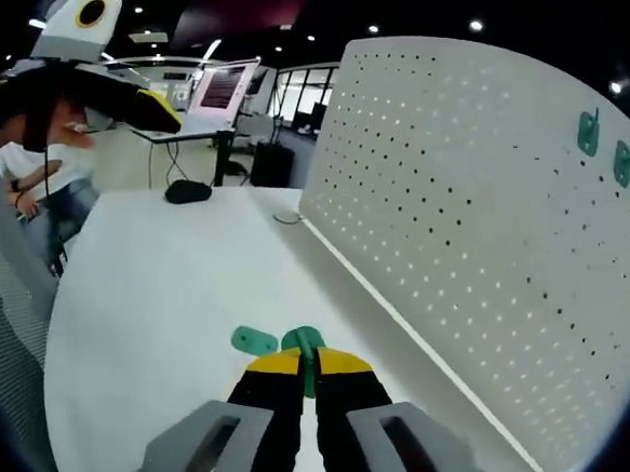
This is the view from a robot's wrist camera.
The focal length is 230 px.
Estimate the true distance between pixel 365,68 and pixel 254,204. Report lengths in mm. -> About 342 millimeters
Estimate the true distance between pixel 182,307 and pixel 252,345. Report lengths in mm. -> About 88 millimeters
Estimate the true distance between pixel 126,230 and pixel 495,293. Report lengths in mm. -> About 496 millimeters
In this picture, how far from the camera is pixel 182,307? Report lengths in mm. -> About 205 millimeters
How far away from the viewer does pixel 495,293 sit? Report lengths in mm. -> About 175 millimeters
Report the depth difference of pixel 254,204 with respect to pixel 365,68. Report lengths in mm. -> About 182 millimeters
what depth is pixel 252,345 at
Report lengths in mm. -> About 192 millimeters
